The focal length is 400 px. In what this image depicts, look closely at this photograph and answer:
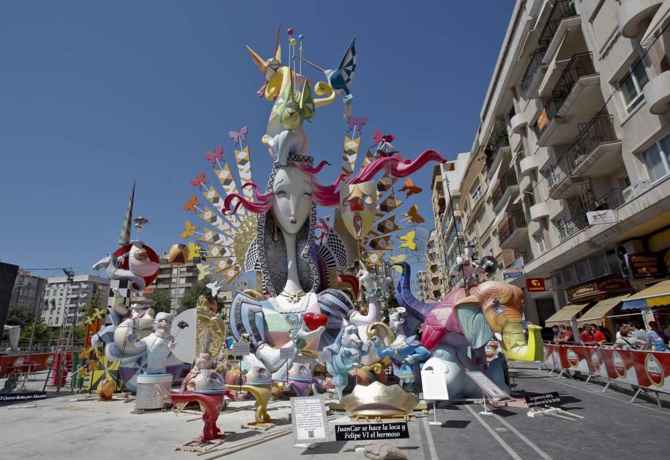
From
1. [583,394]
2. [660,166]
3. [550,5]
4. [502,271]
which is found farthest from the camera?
[502,271]

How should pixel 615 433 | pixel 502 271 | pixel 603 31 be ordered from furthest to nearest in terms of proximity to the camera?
pixel 502 271
pixel 603 31
pixel 615 433

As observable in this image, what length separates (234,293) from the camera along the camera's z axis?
1095 centimetres

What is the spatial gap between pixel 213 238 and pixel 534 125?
15.9 meters

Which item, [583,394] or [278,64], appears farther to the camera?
[278,64]

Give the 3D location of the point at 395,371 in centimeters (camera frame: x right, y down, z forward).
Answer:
(115, 266, 747)

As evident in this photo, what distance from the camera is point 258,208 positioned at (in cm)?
1082

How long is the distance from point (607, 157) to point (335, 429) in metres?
12.8

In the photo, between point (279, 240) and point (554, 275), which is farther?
point (554, 275)

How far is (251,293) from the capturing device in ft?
35.3

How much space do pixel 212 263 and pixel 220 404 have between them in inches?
312

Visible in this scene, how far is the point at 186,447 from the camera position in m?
4.59

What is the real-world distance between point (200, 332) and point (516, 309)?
22.9 feet

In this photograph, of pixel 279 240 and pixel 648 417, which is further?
pixel 279 240

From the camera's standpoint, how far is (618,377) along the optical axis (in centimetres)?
809

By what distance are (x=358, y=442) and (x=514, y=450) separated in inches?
72.4

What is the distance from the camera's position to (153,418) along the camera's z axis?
6.72 m

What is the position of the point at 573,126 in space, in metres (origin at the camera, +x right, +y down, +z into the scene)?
(9.39, -4.08, 15.59)

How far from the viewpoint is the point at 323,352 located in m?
7.50

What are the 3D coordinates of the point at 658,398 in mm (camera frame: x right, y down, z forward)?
(5341, 2784, 6535)

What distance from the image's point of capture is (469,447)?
179 inches

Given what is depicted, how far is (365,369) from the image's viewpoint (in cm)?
679

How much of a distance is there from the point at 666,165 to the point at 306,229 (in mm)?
9719
